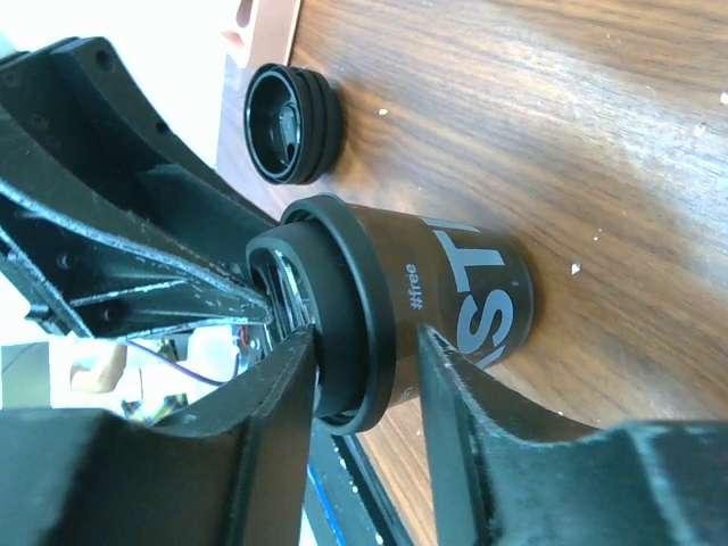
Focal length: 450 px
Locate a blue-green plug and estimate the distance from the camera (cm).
I can't spot any blue-green plug.
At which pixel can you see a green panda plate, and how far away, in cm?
I'd need a view that shows the green panda plate, and this one doesn't.
